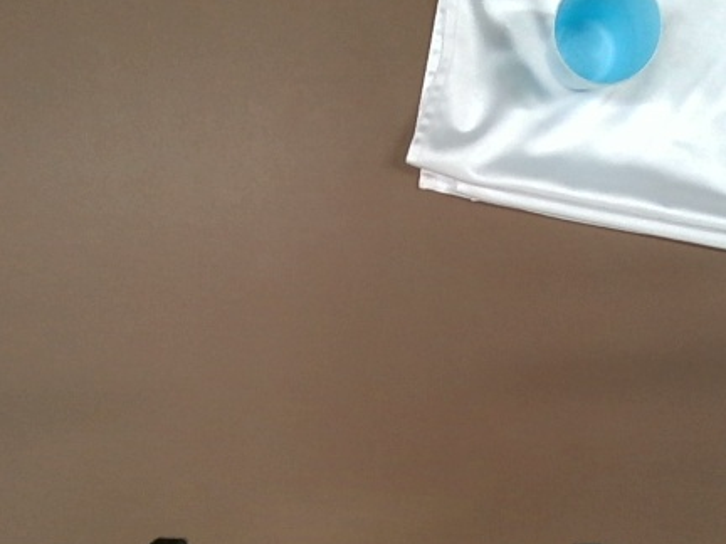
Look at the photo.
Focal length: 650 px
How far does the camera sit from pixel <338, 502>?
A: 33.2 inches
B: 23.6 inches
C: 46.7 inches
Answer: B: 23.6 inches
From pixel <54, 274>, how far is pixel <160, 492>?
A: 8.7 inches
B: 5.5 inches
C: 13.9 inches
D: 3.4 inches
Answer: A: 8.7 inches
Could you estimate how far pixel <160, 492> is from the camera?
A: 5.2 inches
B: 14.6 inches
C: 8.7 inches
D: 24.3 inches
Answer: D: 24.3 inches
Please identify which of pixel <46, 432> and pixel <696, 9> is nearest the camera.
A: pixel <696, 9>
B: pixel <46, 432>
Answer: A: pixel <696, 9>
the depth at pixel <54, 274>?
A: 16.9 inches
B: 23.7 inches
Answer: B: 23.7 inches
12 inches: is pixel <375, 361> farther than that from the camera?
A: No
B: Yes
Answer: B: Yes
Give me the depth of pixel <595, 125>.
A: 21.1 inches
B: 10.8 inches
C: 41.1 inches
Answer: A: 21.1 inches
